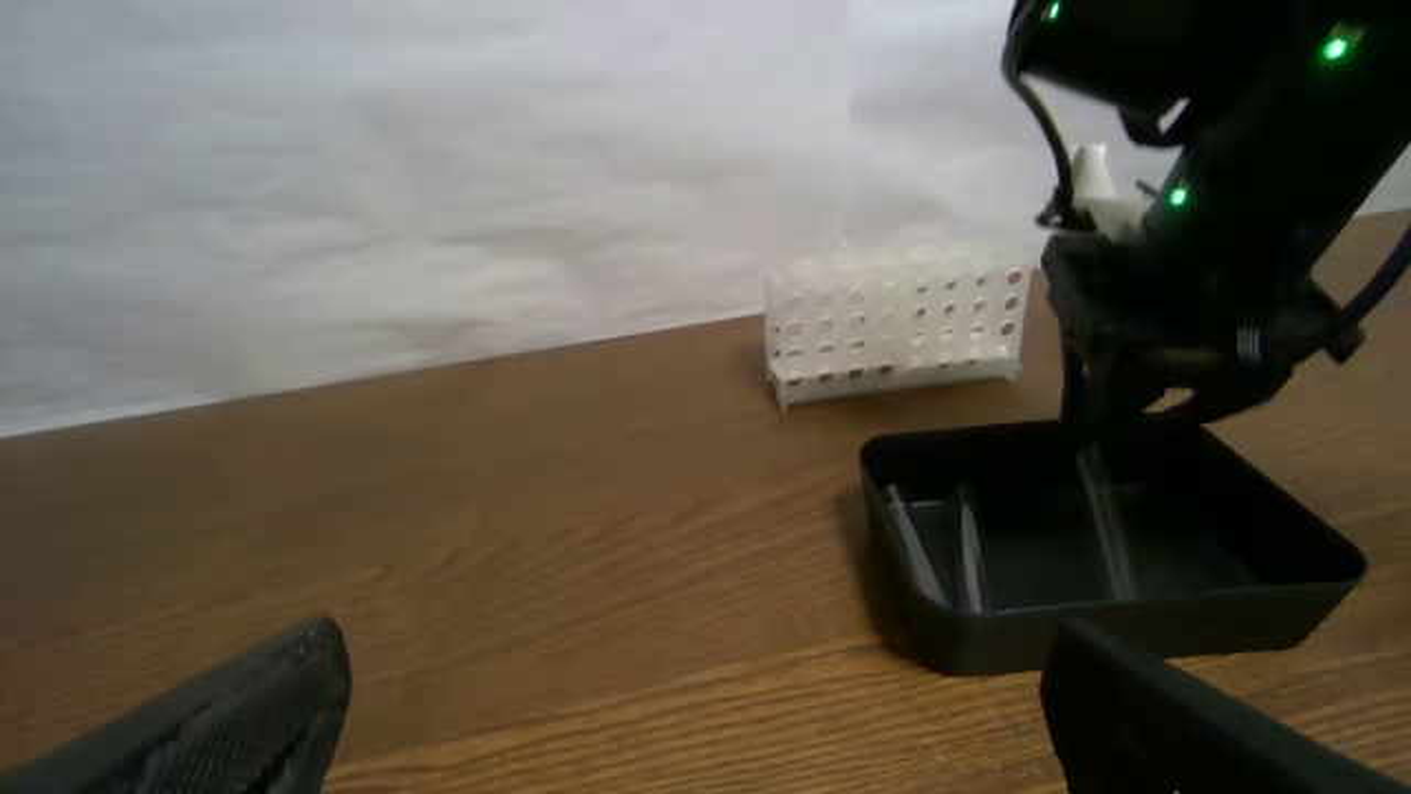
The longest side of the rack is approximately 0.186m.
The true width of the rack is 0.099m.
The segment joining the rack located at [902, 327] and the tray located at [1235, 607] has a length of 0.256m.
